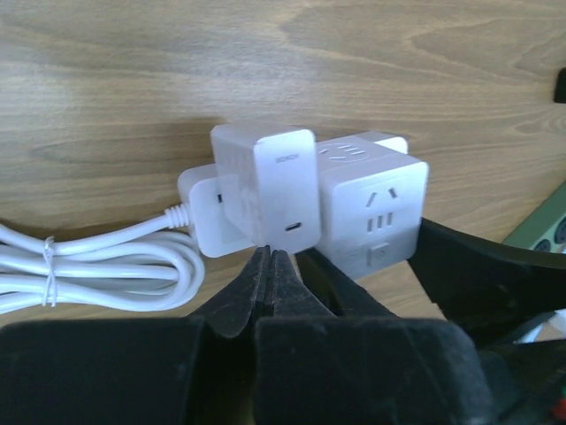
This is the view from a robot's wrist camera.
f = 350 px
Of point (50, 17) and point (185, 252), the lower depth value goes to point (50, 17).
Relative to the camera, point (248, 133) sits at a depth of 15 cm.
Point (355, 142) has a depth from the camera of 21 cm.
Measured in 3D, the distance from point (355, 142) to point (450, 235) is 7 cm.
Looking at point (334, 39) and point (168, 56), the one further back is point (334, 39).
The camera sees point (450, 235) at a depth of 18 cm.
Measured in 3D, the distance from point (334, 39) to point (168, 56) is 11 cm.
